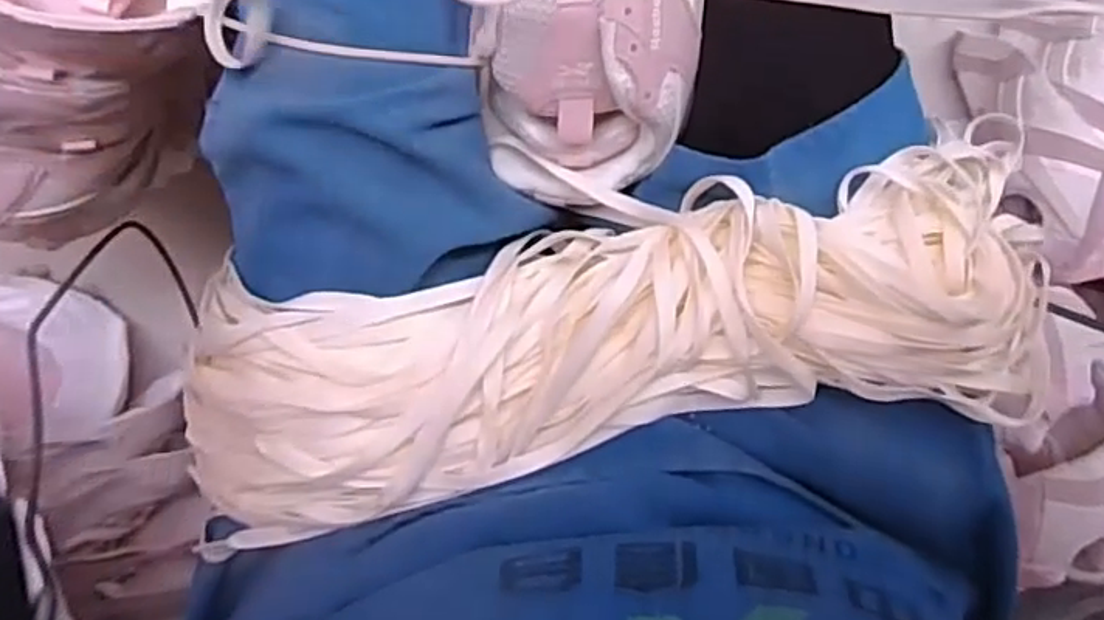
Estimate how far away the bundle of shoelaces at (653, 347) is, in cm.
38.3
